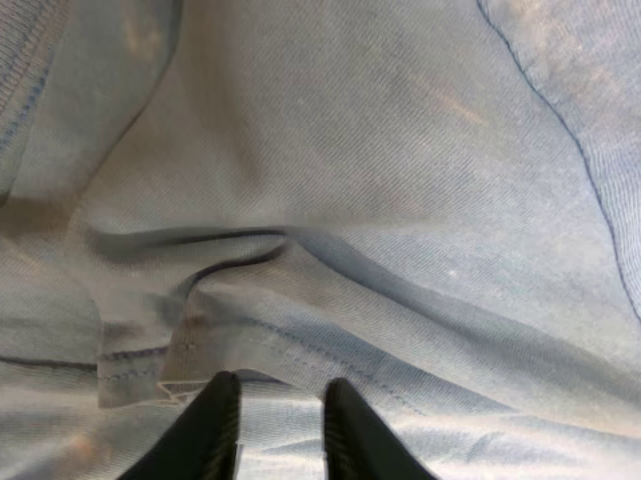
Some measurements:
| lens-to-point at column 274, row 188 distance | 11 centimeters |
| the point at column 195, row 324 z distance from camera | 13 centimeters |
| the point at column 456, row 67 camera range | 10 centimeters |
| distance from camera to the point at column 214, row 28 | 9 centimeters |
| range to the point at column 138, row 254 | 12 centimeters |
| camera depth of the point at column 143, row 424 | 14 centimeters |
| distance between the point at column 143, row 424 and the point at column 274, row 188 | 10 centimeters |
